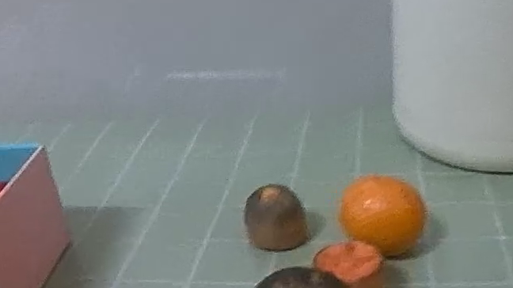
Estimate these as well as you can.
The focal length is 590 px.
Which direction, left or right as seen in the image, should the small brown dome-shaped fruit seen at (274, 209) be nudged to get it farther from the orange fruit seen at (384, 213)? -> left
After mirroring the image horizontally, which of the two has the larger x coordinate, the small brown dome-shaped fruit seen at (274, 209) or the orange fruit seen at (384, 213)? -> the small brown dome-shaped fruit
